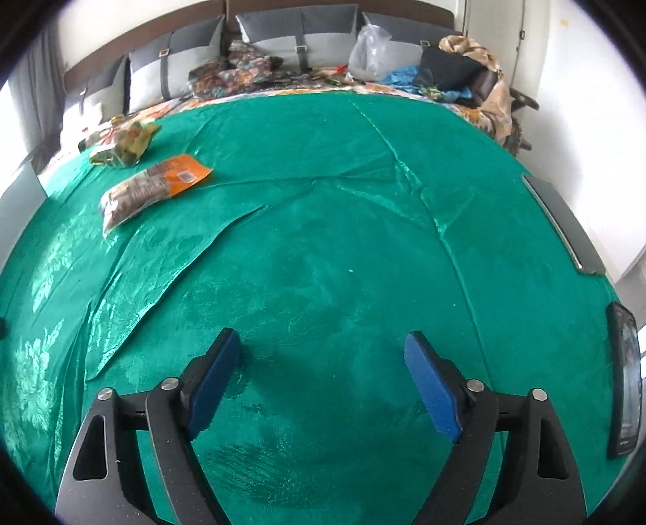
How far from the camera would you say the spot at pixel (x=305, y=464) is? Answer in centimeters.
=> around 8.5 centimeters
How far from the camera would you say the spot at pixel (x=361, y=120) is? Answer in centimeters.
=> around 31.7 centimeters
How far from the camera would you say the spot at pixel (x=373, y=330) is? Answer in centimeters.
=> around 12.6 centimeters
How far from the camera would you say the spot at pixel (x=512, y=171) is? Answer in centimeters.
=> around 25.7 centimeters
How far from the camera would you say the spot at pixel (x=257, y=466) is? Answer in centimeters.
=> around 8.3 centimeters
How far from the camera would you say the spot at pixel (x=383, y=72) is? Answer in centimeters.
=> around 89.6 centimeters
